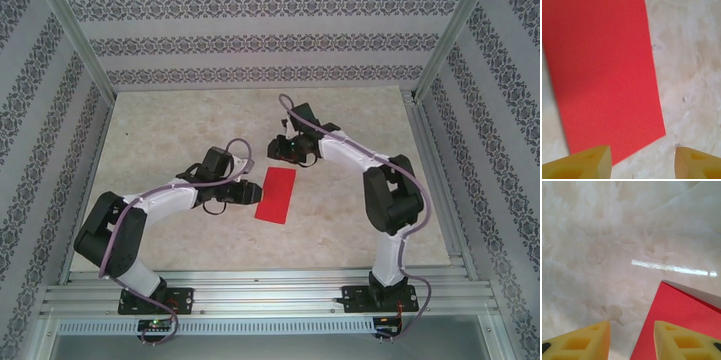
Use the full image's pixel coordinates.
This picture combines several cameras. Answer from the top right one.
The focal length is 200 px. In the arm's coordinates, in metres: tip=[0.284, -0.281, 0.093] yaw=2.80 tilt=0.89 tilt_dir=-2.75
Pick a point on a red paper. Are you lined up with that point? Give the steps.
Red paper: pixel (591, 55)
Going straight down, the gripper lands at: (572, 134)
Offset right in the image ≈ 0.012 m
Offset up in the image ≈ 0.063 m
Image right, in the arm's axes = (cos(yaw), sin(yaw)) = (cos(2.80), sin(2.80)) = (-0.942, 0.335)
Image up, in the arm's axes = (-sin(yaw), cos(yaw)) = (-0.335, -0.942)
Move = offset right × image right + offset up × image up = 0.012 × (-0.942, 0.335) + 0.063 × (-0.335, -0.942) = (-0.032, -0.055) m
Goal = tip + move = (0.284, -0.281) + (-0.032, -0.055) = (0.252, -0.336) m
Distance to move = √((-0.032)² + (-0.055)²) = 0.064 m
Lined up (within 0.02 m)? 0.064 ≥ 0.02, so no
